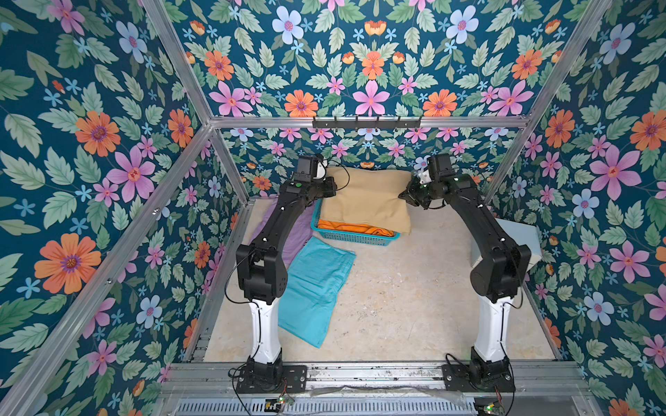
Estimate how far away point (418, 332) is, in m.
0.842
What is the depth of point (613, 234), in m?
0.673
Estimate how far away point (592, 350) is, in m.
0.731
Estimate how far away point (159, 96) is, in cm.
73.7
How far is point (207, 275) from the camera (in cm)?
98.2
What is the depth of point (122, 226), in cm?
62.7
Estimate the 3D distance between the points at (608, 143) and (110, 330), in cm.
134.3
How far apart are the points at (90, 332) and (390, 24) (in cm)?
106.4
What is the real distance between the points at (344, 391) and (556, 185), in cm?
94.2
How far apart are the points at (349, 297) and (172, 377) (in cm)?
58.9
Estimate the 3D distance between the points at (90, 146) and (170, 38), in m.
0.414
